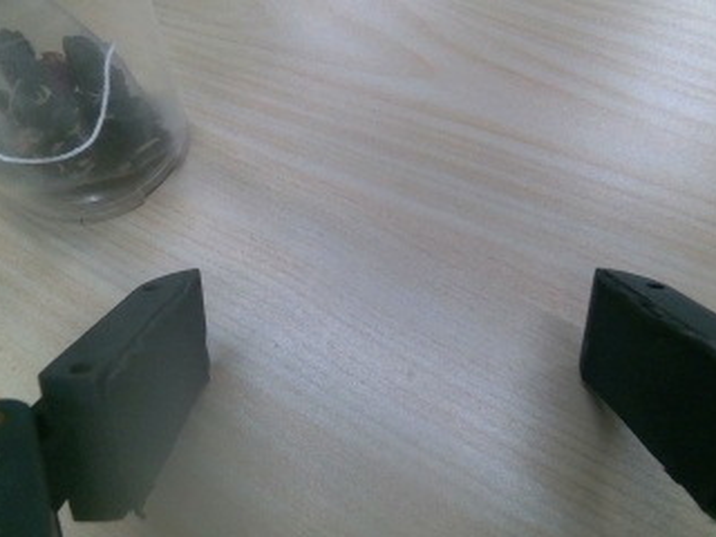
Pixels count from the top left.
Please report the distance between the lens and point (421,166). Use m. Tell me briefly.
Close to 0.130 m.
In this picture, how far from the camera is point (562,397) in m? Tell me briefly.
Estimated at 0.100 m.
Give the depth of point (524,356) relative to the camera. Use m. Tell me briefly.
0.105 m, roughly.
